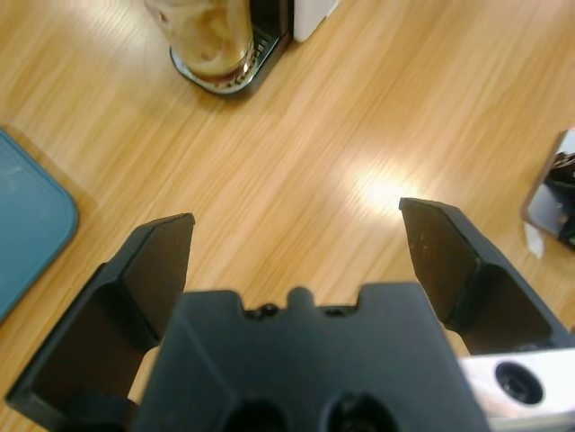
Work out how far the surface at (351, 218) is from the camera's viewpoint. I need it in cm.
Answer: 26.0 centimetres
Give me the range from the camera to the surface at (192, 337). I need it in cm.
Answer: 4.9 centimetres
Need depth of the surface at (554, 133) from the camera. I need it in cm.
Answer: 27.1 centimetres
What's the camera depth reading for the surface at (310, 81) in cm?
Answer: 26.6 centimetres
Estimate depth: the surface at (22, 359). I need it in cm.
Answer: 24.1 centimetres
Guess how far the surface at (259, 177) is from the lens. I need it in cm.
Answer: 25.9 centimetres
